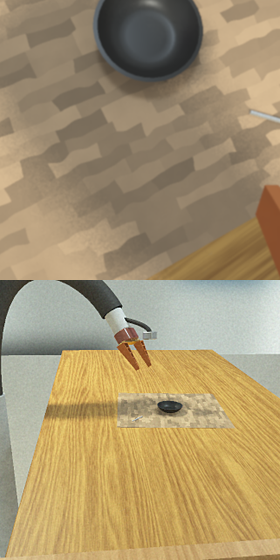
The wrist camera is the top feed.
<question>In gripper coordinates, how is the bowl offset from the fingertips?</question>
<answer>right by 16 millimetres, up by 15 millimetres and forward by 163 millimetres</answer>
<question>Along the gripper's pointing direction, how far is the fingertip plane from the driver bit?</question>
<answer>approximately 130 millimetres</answer>
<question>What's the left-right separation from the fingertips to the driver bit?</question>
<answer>right by 121 millimetres</answer>
